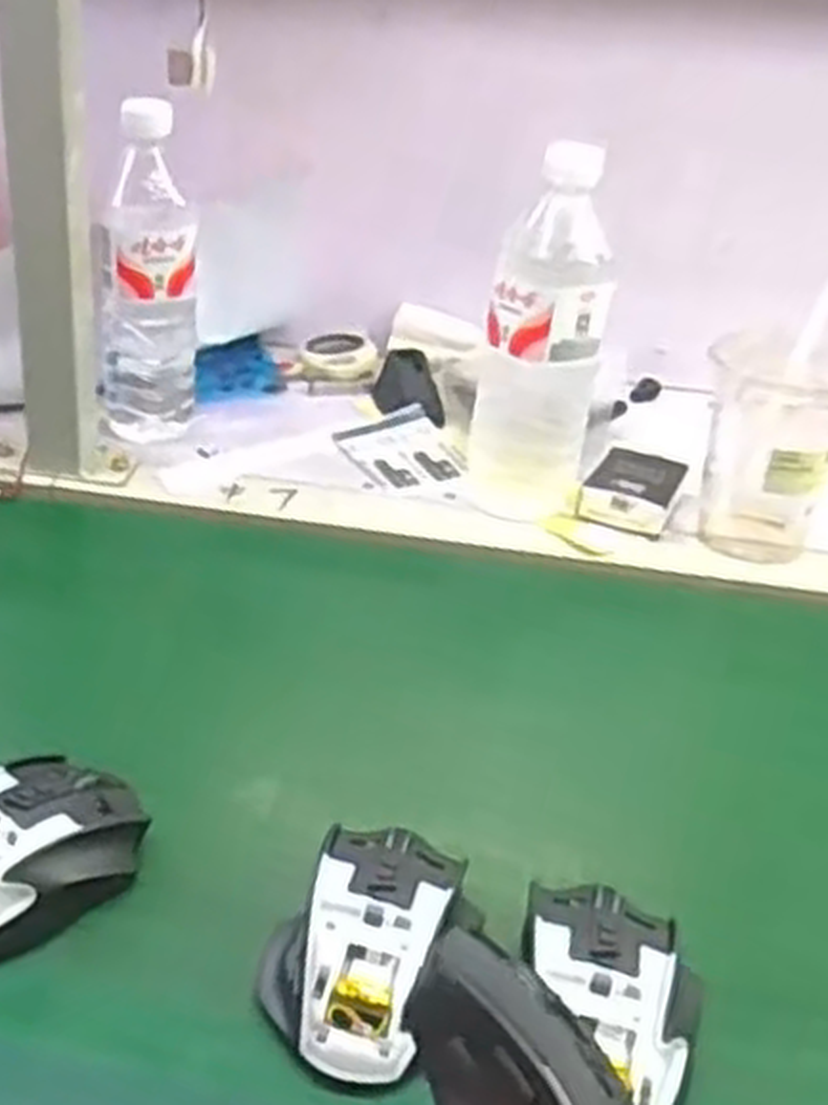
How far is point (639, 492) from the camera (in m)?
0.78
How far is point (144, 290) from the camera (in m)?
0.80
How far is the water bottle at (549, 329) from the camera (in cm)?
75.3
